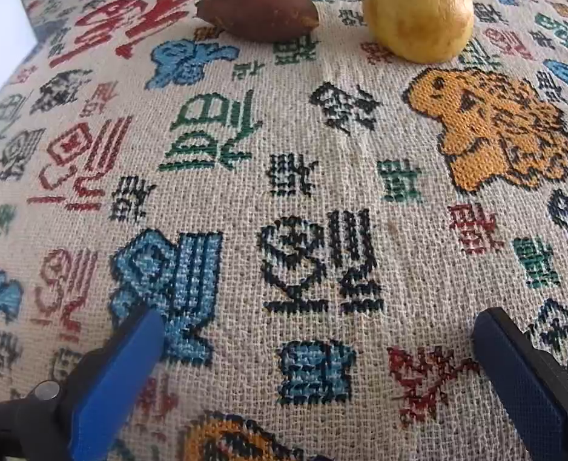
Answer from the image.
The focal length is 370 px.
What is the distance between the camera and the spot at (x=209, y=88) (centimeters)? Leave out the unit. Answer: 18.6
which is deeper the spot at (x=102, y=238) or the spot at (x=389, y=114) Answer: spot at (x=389, y=114)
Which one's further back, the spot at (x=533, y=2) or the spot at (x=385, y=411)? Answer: spot at (x=533, y=2)
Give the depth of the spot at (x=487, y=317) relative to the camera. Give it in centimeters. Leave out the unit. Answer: 9.4
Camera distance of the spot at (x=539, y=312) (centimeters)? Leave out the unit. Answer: 10.5
